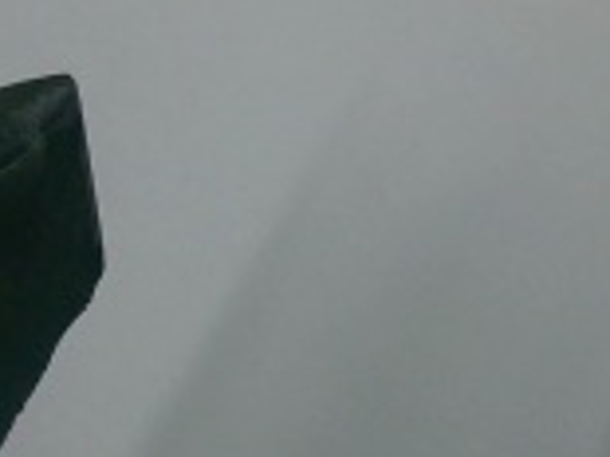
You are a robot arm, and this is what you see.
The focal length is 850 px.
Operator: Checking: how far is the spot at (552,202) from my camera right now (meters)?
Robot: 0.183 m.
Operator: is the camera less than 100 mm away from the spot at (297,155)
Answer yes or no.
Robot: No.
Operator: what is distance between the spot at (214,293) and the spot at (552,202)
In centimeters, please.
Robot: 8.1 cm.
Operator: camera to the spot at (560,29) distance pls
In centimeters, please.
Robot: 20.5 cm.
